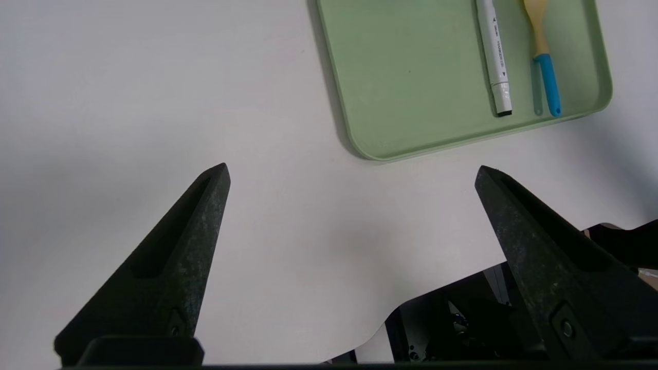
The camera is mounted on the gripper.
Q1. For the point at (33, 252) and the point at (455, 61), whose distance to the camera is larger?
A) the point at (455, 61)
B) the point at (33, 252)
A1. A

Q2. I need to know which is nearer the camera, the point at (217, 110) or the point at (487, 235).
A) the point at (217, 110)
B) the point at (487, 235)
A2. A

Q3. The point at (33, 252) and the point at (455, 61): distance?
A) 19 cm
B) 9 cm
C) 42 cm
A3. C

Q4. depth of the point at (232, 169)
A) 29 cm
B) 18 cm
A4. A

Q5. Depth to the point at (625, 47), please.
A) 46 cm
B) 91 cm
A5. A

Q6. Give an estimate of the distance between the point at (188, 312) and the point at (217, 110).
A) 13 cm
B) 23 cm
A6. B

Q7. i need the depth for the point at (188, 312)
A) 9 cm
B) 5 cm
A7. A

